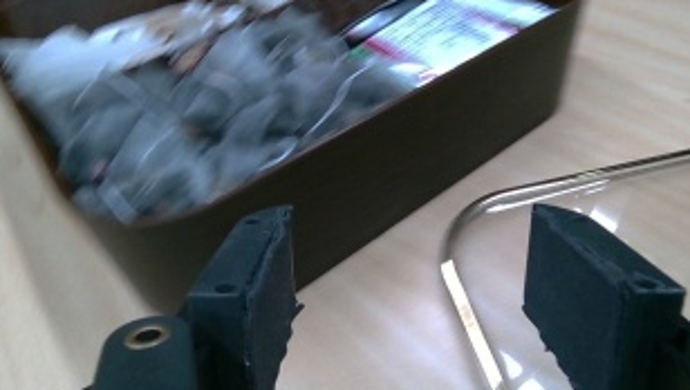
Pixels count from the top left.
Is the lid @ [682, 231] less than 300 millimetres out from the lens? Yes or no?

Yes.

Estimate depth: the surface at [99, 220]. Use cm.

About 15.0 centimetres from the camera.

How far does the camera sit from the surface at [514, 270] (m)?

0.192 metres from the camera.

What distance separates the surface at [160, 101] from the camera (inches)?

The surface at [160, 101] sits about 8.0 inches away.

